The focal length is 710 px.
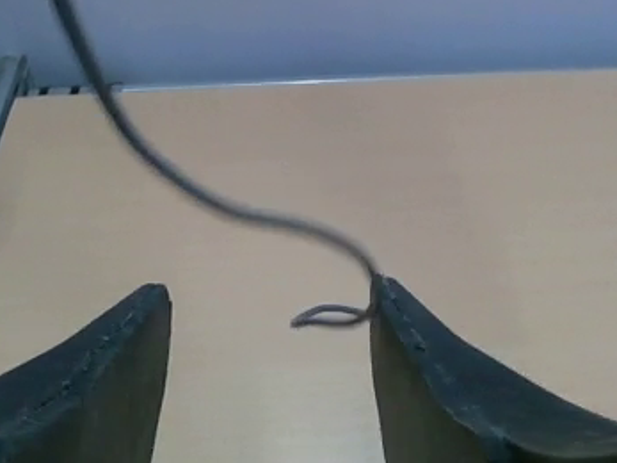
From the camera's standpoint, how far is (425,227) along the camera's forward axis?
1.674 feet

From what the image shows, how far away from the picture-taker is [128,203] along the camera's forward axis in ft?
1.716

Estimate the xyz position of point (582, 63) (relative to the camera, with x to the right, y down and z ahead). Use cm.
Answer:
(28.5, -17.5, 72.9)

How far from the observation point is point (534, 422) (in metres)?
0.075

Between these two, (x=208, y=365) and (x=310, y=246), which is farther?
(x=310, y=246)

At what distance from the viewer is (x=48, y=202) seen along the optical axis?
0.523 metres

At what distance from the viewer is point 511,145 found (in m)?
0.579

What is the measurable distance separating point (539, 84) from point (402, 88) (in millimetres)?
128

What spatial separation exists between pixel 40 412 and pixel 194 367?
0.348 meters

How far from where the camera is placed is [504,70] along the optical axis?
2.382 ft

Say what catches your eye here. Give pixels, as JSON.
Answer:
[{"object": "dark strand", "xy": [168, 173]}]

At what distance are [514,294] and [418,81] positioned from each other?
0.847 ft

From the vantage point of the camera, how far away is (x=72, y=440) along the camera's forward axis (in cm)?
8.3

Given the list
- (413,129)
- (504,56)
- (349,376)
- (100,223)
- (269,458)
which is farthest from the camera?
(504,56)

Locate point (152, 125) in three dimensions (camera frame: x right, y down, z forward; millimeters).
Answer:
(-134, -90, 594)

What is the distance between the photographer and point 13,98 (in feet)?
2.075

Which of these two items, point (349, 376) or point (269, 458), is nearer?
point (269, 458)

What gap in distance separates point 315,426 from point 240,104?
12.59 inches
